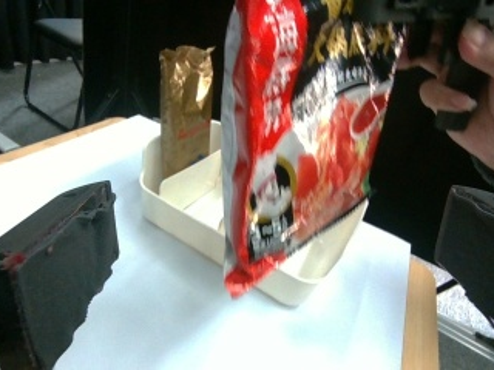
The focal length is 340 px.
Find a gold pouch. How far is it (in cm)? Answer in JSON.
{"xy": [184, 99], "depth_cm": 35.5}
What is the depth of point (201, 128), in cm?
39.7
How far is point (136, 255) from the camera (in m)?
0.348
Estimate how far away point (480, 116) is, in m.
0.244
